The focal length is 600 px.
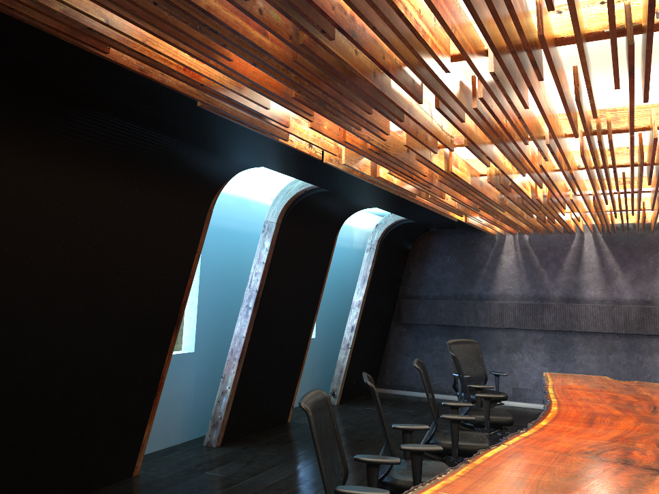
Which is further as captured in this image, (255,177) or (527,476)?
(255,177)

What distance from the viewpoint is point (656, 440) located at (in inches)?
184

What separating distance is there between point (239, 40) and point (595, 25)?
1715mm

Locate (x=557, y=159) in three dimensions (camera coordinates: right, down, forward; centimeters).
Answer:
(183, -70, 474)

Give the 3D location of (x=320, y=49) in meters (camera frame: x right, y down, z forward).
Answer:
(-0.04, -0.92, 2.70)

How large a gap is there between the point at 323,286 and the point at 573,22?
22.6 feet

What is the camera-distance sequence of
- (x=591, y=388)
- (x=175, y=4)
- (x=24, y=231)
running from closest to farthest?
(x=175, y=4) < (x=24, y=231) < (x=591, y=388)

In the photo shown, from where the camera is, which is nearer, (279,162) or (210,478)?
(279,162)

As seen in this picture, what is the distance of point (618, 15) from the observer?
2740 mm

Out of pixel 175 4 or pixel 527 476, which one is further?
pixel 527 476

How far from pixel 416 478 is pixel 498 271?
722cm

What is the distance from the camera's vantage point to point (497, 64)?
2.95 m

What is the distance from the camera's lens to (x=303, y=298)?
27.7 ft

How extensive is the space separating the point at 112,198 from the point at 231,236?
357 cm

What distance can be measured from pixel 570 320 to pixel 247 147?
293 inches

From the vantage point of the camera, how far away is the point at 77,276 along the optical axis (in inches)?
194

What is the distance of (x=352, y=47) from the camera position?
2850mm

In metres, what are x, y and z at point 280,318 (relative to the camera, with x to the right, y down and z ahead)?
(-0.65, 0.92, 8.02)

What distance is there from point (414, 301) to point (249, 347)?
4.88 metres

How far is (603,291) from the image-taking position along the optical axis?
10.2 metres

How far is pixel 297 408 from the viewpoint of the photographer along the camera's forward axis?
33.0ft

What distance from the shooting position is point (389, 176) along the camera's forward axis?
19.2 feet

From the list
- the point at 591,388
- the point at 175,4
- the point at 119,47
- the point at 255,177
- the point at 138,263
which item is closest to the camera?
the point at 175,4
